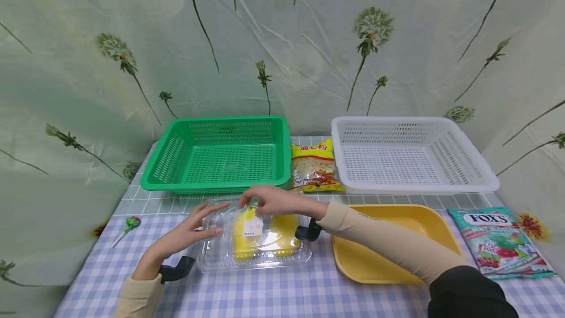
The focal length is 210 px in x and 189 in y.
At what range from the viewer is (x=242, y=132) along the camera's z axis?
2.439 ft

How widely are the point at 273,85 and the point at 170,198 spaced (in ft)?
1.443

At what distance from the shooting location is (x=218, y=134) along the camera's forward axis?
732mm

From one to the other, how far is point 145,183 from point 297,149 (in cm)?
39.4

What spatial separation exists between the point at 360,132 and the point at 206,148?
49.5 centimetres

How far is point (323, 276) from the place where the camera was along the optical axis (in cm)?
43.2

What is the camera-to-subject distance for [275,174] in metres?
0.592

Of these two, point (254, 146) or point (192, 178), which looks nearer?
point (192, 178)

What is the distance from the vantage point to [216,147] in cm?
67.5

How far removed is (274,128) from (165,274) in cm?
46.0

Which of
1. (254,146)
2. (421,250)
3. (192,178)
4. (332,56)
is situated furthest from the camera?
(254,146)

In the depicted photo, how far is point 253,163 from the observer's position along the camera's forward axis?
2.061 ft

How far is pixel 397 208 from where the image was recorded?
1.501ft

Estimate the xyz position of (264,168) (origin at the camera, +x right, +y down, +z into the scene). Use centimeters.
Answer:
(-6.2, 3.1, 61.6)

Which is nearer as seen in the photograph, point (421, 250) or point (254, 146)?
point (421, 250)

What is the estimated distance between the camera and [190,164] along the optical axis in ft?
2.044

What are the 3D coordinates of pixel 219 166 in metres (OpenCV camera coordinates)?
(-0.201, 0.023, 0.627)

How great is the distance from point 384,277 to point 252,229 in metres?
0.283

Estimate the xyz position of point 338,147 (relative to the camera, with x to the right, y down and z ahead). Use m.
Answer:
(0.139, -0.033, 0.541)

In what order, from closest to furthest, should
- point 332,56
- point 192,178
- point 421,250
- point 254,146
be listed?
point 421,250, point 332,56, point 192,178, point 254,146

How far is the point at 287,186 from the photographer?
0.562m

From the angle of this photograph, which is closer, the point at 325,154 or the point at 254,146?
the point at 325,154

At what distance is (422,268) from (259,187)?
284mm
